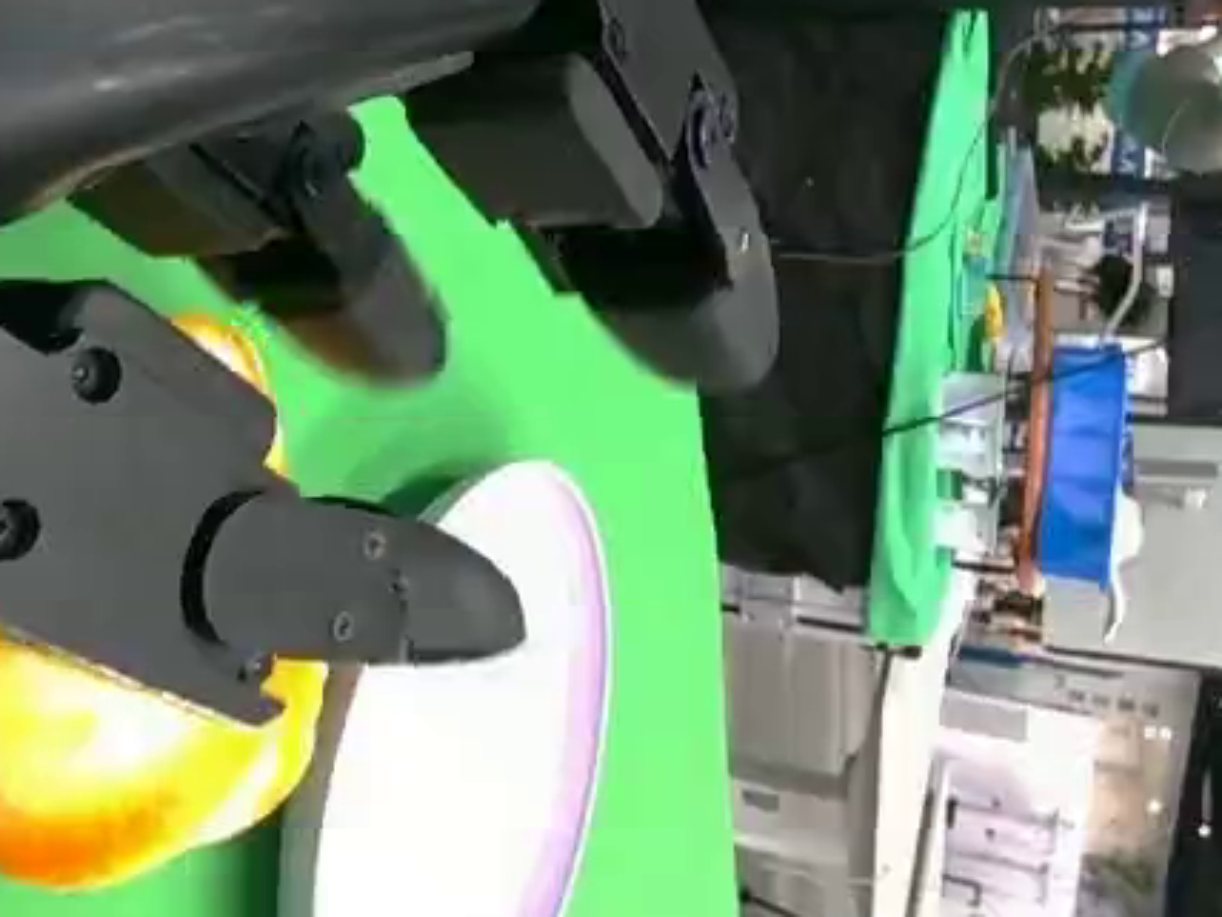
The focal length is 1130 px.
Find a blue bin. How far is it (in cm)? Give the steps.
Position in the image: (1086, 452)
Edge pixels: (1075, 579), (1096, 348)
Apparent size = sqrt((1096 - 1075)^2 + (579 - 348)^2) = 232 px
True size: about 24.5 cm
Distance = focal length * true size / apparent size = 1130 * 24.5 / 232 = 119.3 cm
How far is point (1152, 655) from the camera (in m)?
1.346
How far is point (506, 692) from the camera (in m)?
0.407
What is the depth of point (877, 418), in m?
1.076
